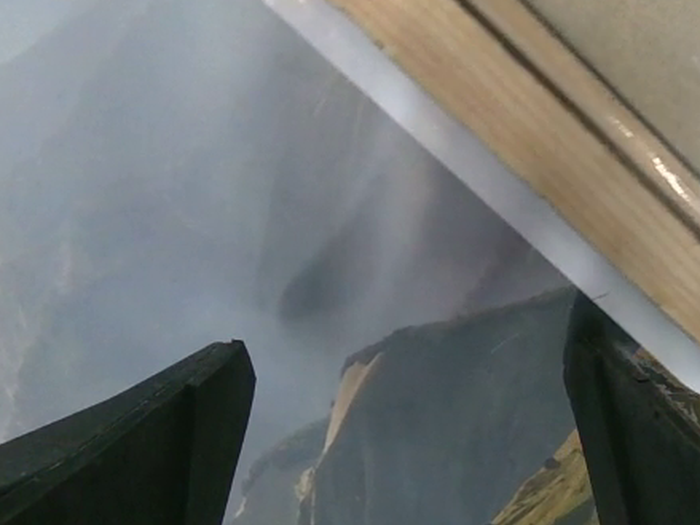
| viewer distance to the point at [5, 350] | 200 mm |
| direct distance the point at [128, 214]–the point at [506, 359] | 93 mm |
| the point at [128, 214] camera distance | 165 mm |
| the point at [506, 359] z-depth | 154 mm |
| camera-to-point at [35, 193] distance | 171 mm |
